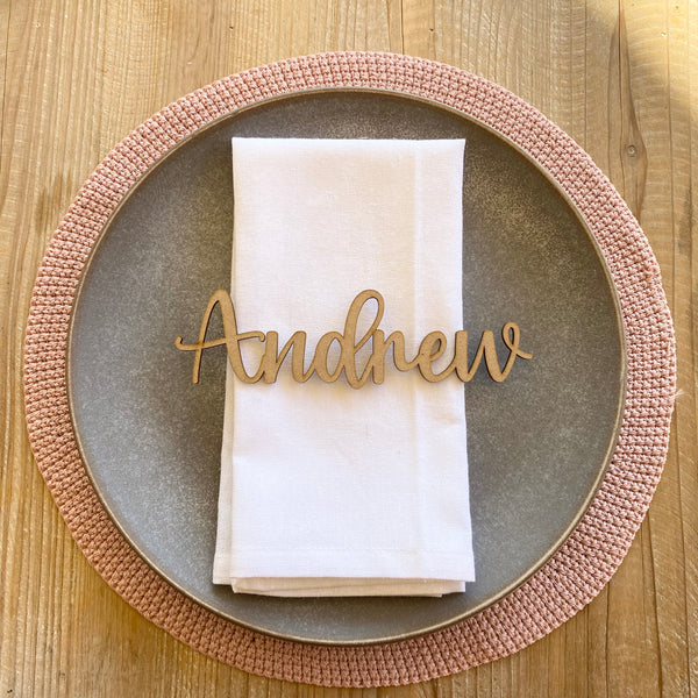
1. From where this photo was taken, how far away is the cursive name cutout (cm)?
Close to 51 centimetres.
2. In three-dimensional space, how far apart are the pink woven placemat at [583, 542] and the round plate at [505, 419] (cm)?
Looks like 8 centimetres.
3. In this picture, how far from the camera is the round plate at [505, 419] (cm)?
It's roughly 53 centimetres from the lens.
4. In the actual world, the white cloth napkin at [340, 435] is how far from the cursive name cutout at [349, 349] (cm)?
The distance is about 4 centimetres.
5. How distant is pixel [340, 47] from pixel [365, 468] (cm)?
Around 23 centimetres.
